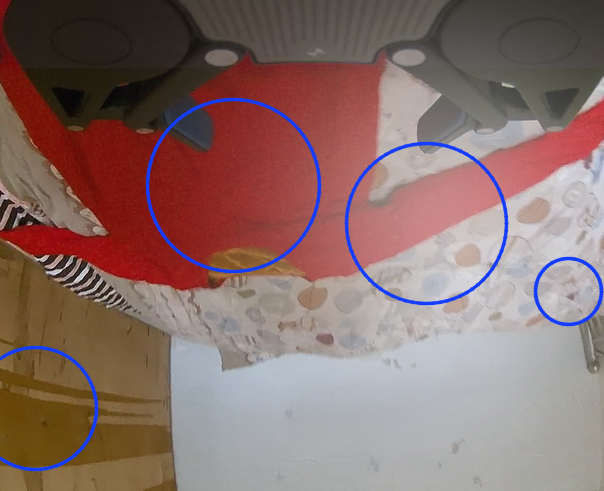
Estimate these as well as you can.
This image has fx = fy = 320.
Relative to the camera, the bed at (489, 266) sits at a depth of fifty-four centimetres.
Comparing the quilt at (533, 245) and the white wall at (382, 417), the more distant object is the white wall.
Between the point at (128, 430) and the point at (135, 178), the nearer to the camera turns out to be the point at (135, 178).
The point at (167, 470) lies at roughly one hundred sixteen centimetres from the camera.
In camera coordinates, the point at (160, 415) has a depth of one hundred twenty-seven centimetres.
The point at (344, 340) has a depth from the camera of seventy centimetres.
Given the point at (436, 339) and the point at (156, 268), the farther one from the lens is the point at (436, 339).
